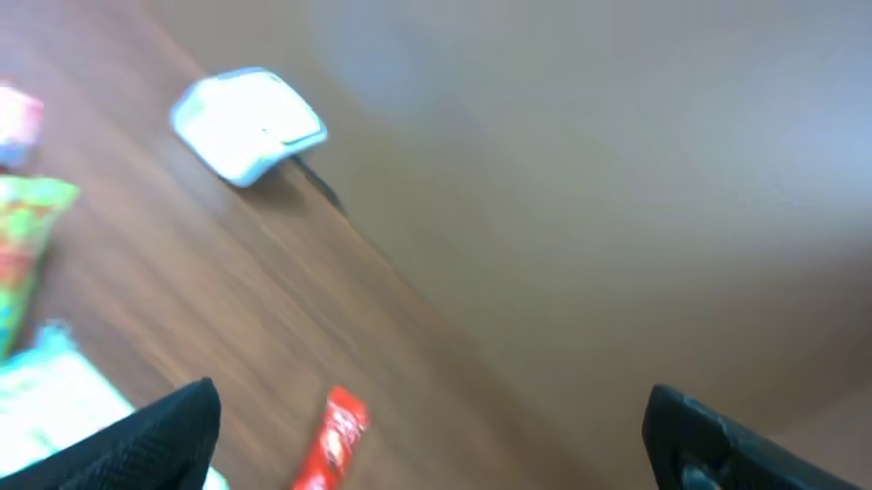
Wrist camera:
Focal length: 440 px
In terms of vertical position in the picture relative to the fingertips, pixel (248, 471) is further down.
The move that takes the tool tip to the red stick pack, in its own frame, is 77 millimetres left, 195 millimetres down and 159 millimetres forward.
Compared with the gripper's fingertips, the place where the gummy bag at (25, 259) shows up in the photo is higher.
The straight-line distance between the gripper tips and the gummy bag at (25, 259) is 237 millimetres.
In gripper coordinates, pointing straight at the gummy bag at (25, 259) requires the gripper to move down.
